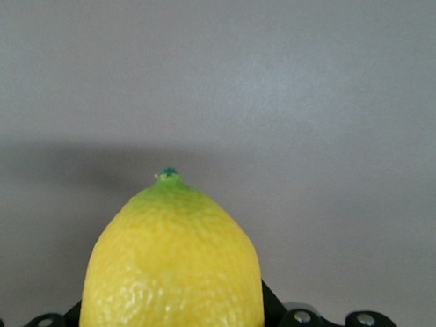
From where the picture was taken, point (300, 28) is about 25.2 cm away.
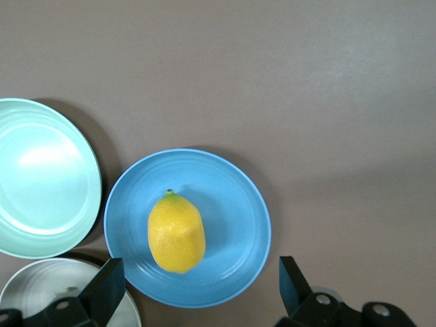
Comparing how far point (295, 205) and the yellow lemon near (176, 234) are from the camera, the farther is point (295, 205).
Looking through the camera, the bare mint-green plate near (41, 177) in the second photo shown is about 32.2 cm away.
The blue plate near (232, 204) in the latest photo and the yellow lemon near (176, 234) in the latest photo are 7.6 cm apart.
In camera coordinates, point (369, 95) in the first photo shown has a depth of 26.0 cm.
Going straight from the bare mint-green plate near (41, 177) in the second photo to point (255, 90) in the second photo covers 28.0 cm.
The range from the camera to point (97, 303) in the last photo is 11.7 cm.
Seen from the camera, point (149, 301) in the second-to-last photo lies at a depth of 8.8 cm.
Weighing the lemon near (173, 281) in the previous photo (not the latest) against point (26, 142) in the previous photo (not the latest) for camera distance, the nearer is the lemon near (173, 281) in the previous photo (not the latest).
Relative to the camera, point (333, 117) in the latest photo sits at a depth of 29.6 cm.
